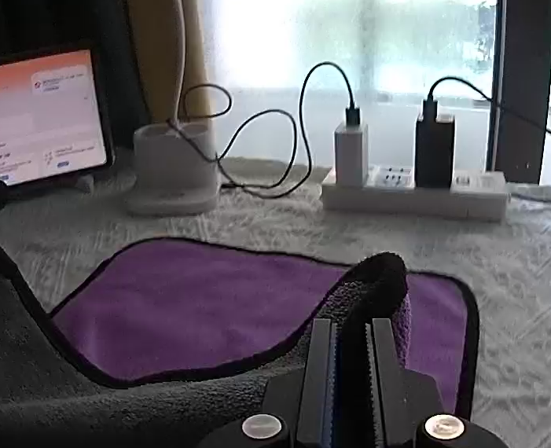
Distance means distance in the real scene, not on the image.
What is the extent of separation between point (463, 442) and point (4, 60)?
25.99 inches

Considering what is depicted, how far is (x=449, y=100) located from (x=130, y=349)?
535 millimetres

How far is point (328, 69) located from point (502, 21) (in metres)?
0.252

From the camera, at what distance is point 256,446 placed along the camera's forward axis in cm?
7.4

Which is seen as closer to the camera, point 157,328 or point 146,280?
point 157,328

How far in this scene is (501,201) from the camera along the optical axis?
0.436 m

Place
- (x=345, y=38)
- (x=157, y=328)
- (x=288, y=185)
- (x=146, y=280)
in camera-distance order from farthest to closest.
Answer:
(x=345, y=38) > (x=288, y=185) > (x=146, y=280) > (x=157, y=328)

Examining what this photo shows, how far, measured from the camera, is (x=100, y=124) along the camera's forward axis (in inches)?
23.34

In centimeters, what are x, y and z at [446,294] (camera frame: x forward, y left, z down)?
(33.5, -12.3, 5.2)

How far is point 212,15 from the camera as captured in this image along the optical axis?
0.677m

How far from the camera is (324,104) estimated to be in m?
0.686

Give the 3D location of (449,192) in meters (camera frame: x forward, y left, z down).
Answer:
(0.451, -0.170, -0.030)

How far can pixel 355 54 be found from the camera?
2.106 ft

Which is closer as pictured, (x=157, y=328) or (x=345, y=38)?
(x=157, y=328)

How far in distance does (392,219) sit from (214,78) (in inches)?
15.56

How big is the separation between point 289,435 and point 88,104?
1.957 ft

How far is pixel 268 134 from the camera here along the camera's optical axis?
693mm

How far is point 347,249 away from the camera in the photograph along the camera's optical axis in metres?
0.417

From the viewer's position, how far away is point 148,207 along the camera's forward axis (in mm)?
502

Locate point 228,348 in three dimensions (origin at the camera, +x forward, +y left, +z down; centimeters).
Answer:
(30.4, 3.1, 8.0)

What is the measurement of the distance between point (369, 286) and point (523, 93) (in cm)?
51.8

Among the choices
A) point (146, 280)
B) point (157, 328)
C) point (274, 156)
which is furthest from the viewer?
point (274, 156)

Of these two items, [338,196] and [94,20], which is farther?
[94,20]
